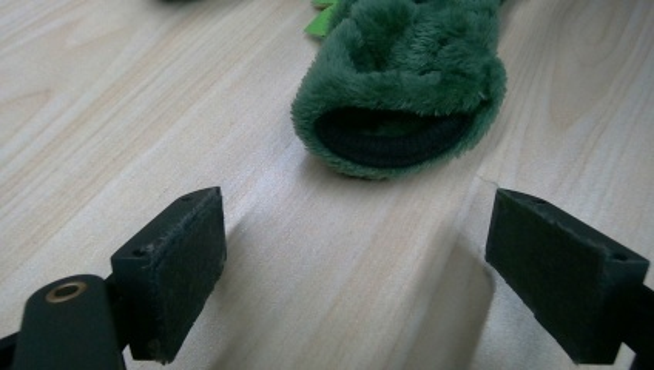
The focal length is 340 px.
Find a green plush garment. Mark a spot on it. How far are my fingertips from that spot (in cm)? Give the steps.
Where the fingertips would meet: pixel (355, 207), depth ~ 11.4 cm
Green plush garment: pixel (400, 93), depth ~ 9.6 cm
Ahead = object depth - fingertip depth = 9.6 - 11.4 = -1.8 cm
Right of the fingertips ~ 1.1 cm
Down from the fingertips ~ -3.4 cm
Total distance = sqrt(ahead**2 + right**2 + down**2) = sqrt((-1.8)**2 + 1.1**2 + (-3.4)**2) = 4.0 cm
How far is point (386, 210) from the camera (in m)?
0.111
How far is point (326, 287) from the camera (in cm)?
10.0
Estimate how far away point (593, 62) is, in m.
0.140
